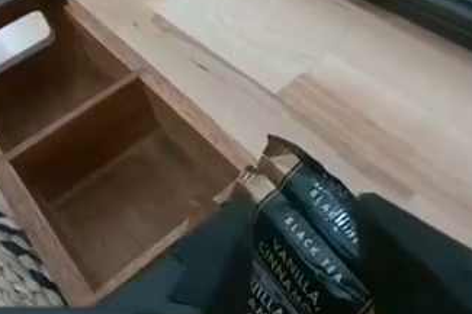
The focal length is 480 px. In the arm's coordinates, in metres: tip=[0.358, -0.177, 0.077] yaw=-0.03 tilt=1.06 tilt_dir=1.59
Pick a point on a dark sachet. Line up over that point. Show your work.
Dark sachet: pixel (294, 249)
Spot straight below the gripper: (307, 246)
Error right in the image ≈ -0.004 m
Error up in the image ≈ 0.000 m
Image right, in the arm's axes = (cos(yaw), sin(yaw)) = (cos(-0.03), sin(-0.03)) = (1.000, -0.030)
Image up, in the arm's axes = (-sin(yaw), cos(yaw)) = (0.030, 1.000)
Move = error right * image right + error up * image up = -0.004 * (1.000, -0.030) + 0.000 * (0.030, 1.000) = (-0.004, 0.000) m
Goal = tip + move = (0.358, -0.177) + (-0.004, 0.000) = (0.354, -0.177) m
Distance to move = sqrt((-0.004)^2 + 0.000^2) = 0.004 m
Lined up before the move (within 0.02 m)? 0.004 < 0.02, so yes
